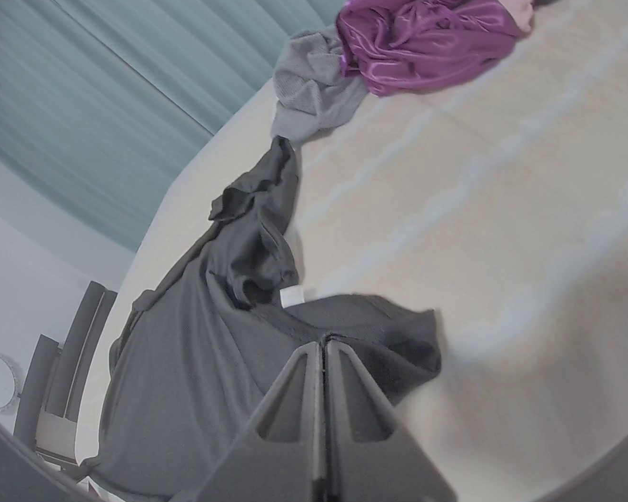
Prompt: Tell me the depth offset from the spot at (447, 220) to the spot at (183, 374). In millimetres, please.
Response: approx. 91 mm

Prompt: Work out how far the spot at (325, 190) is from the spot at (443, 154). In millimetres, please.
Response: approx. 111 mm

Prompt: If I'm looking through this camera, how far away is the spot at (508, 26)? In millimetres, please.
Response: approx. 126 mm

Prompt: Which one is closer to the lens, the spot at (497, 203) or the spot at (443, 154), in this image?
Response: the spot at (497, 203)

Prompt: Range to the spot at (457, 100)? In millimetres, please.
Response: approx. 165 mm

Prompt: From where this photo was taken, how far away is the spot at (325, 190)? In millimetres, please.
Response: approx. 228 mm

Prompt: Straight-line distance, the spot at (183, 374) to the spot at (497, 203)? In millimetres, please.
Response: approx. 300 mm

